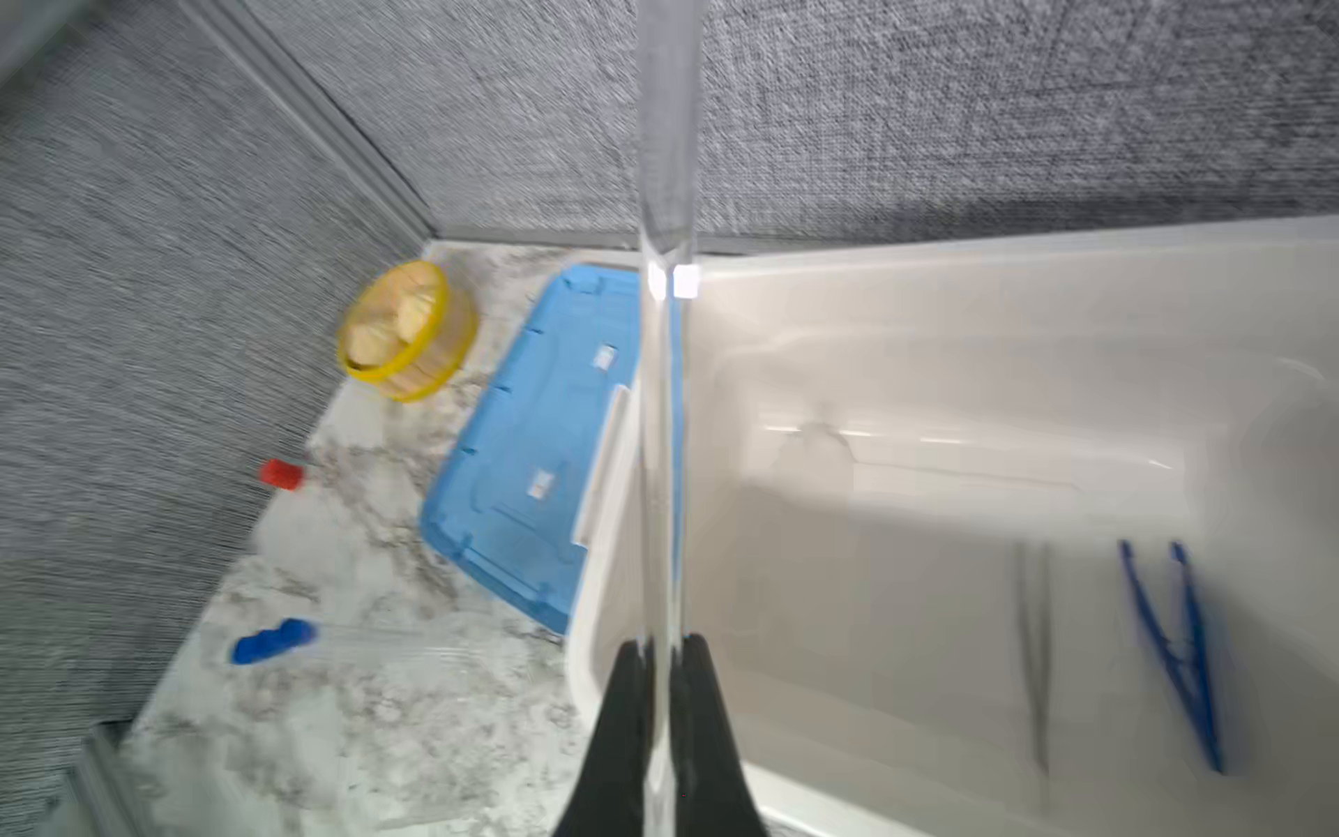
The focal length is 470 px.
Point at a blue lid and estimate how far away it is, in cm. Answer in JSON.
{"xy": [504, 498], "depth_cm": 47.2}
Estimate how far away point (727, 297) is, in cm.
28.5
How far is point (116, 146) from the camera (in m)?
0.50
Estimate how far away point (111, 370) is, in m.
0.53
